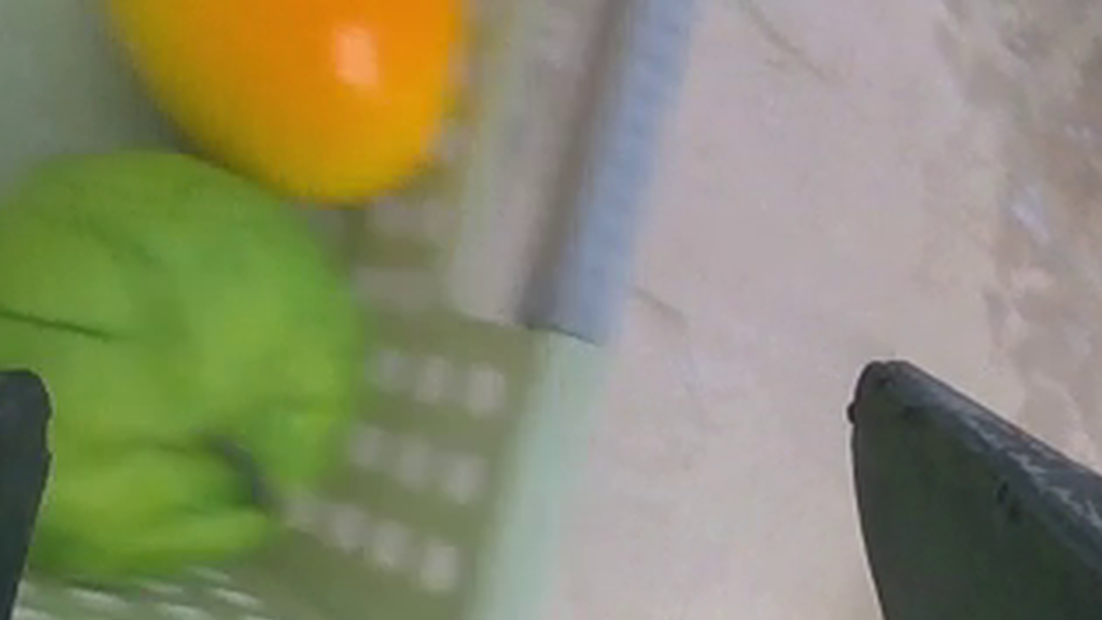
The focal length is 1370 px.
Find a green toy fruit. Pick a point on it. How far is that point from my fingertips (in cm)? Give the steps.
Where the fingertips would meet: pixel (445, 395), depth ≈ 14.8 cm
Green toy fruit: pixel (180, 310), depth ≈ 20.4 cm
Ahead = object depth − fingertip depth = 20.4 − 14.8 = 5.6 cm
Right of the fingertips ≈ -4.3 cm
Down from the fingertips ≈ -0.3 cm
Distance = √(ahead² + right² + down²) = √(5.6² + (-4.3)² + (-0.3)²) = 7.1 cm
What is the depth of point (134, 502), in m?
0.202
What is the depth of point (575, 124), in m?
0.234
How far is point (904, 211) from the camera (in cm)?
38.4
